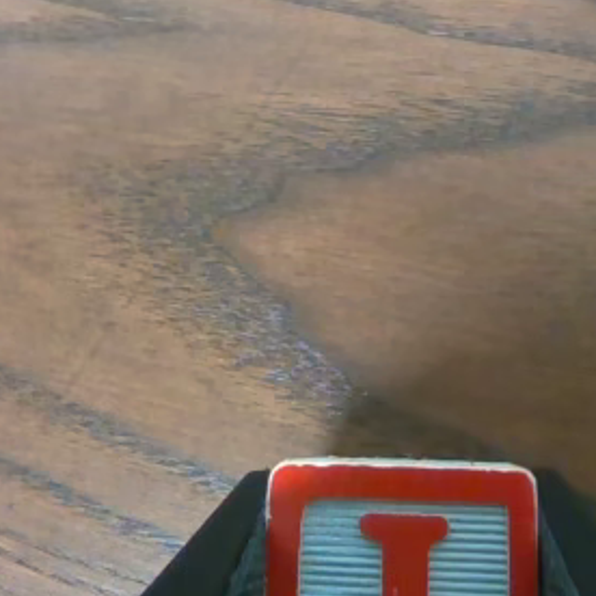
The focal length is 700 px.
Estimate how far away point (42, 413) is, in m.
0.12
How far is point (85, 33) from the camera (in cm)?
14.2
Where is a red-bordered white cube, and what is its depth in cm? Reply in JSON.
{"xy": [402, 538], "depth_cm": 7.5}
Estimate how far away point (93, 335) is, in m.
0.12
